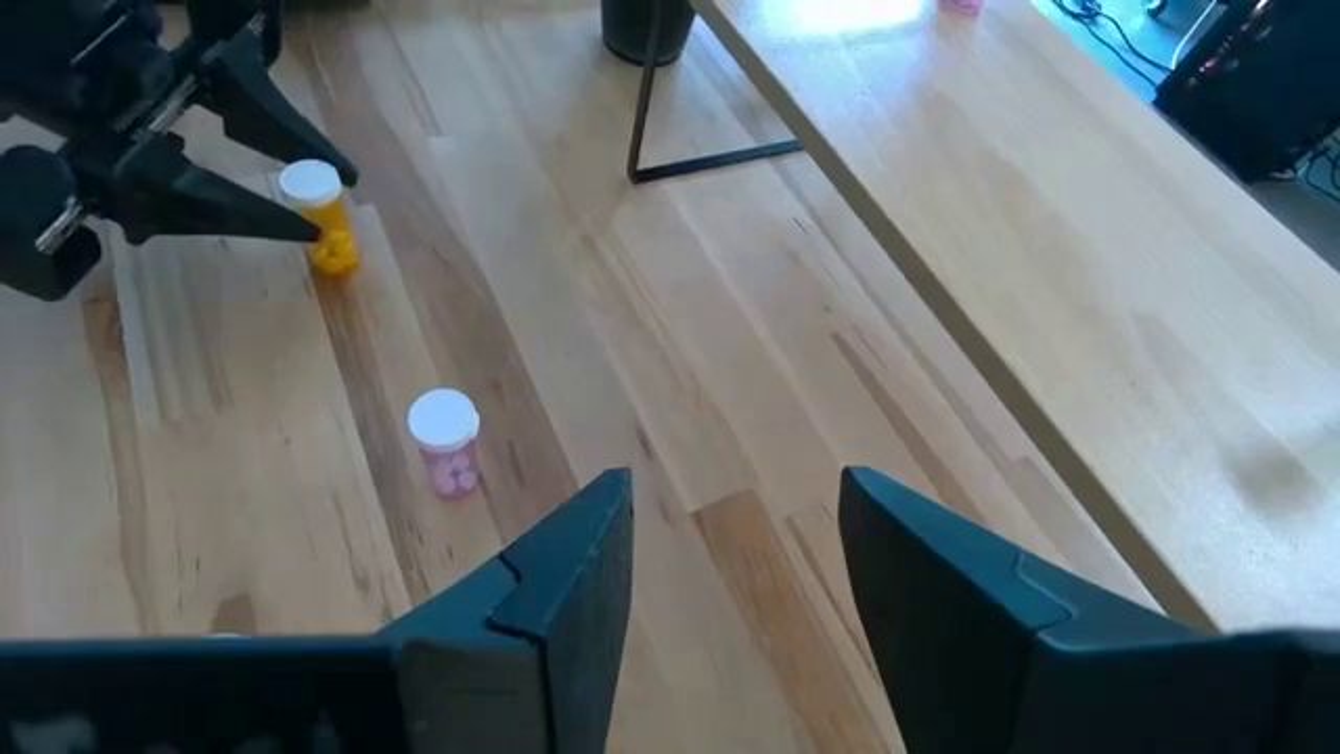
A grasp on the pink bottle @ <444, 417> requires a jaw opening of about 2.1 centimeters.
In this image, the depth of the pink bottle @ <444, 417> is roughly 27.5 centimeters.
